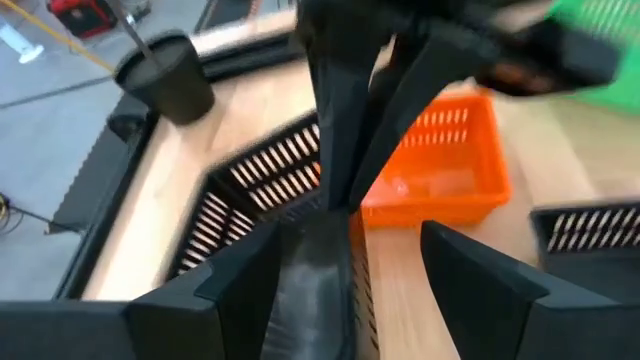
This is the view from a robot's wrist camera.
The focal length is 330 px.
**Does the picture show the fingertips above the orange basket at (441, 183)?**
No.

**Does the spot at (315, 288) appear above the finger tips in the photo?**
No.

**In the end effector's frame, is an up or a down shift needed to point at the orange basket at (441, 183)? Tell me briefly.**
The gripper should go down.

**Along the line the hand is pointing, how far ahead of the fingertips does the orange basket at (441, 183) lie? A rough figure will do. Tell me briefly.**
The orange basket at (441, 183): 8 inches.

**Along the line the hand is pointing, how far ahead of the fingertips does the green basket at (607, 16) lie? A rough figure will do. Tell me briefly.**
The green basket at (607, 16): 11 inches.

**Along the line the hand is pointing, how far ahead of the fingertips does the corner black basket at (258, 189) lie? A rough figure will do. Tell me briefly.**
The corner black basket at (258, 189): 5 inches.

